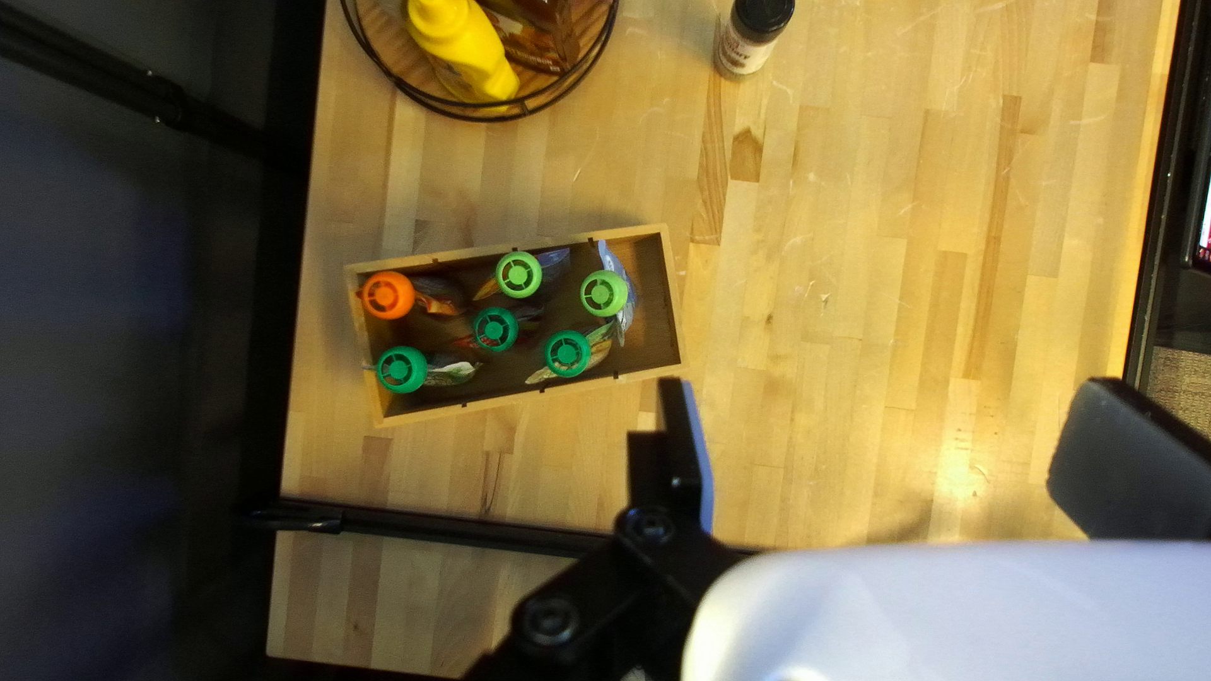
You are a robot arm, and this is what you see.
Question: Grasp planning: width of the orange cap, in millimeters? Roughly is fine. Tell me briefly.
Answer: Somewhere near 34 mm.

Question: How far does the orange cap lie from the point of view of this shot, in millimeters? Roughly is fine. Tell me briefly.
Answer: Maybe 450 mm.

